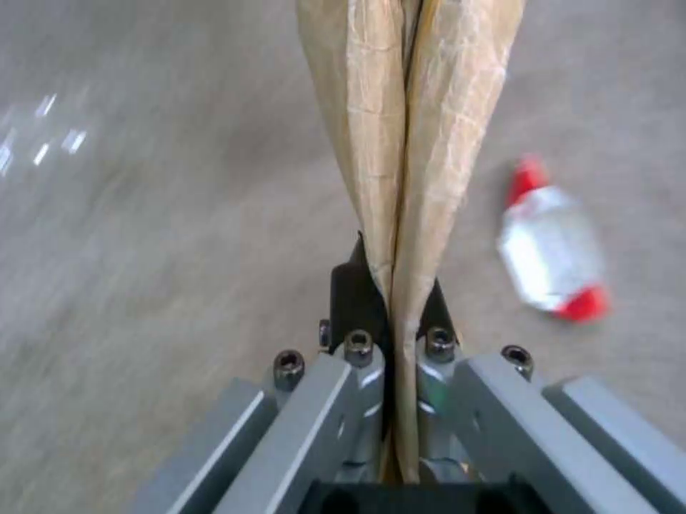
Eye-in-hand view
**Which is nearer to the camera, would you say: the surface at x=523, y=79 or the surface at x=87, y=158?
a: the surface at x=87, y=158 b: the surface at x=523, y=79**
a

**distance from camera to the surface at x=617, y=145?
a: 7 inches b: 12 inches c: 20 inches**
c

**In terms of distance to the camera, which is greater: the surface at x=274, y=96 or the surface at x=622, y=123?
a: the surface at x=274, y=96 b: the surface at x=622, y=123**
b

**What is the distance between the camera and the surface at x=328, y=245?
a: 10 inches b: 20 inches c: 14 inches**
c

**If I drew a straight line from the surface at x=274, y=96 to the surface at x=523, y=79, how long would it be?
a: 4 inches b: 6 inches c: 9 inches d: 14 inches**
d

